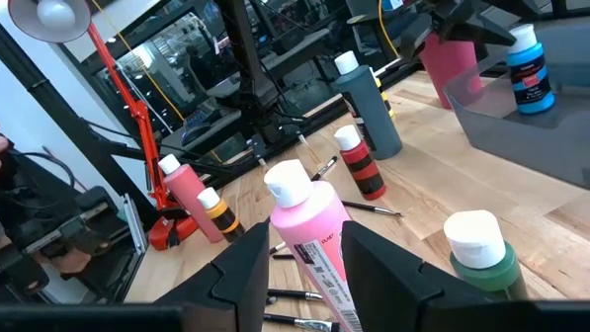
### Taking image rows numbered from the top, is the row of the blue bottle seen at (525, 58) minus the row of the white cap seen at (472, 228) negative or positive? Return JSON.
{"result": "negative"}

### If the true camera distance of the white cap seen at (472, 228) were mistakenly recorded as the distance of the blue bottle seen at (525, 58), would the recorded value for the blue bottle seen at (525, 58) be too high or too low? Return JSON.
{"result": "too low"}

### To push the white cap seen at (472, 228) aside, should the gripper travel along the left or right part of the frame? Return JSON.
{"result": "right"}

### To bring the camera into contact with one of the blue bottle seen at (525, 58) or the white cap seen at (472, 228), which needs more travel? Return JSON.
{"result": "the blue bottle"}

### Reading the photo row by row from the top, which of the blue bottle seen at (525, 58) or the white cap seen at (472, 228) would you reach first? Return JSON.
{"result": "the blue bottle"}

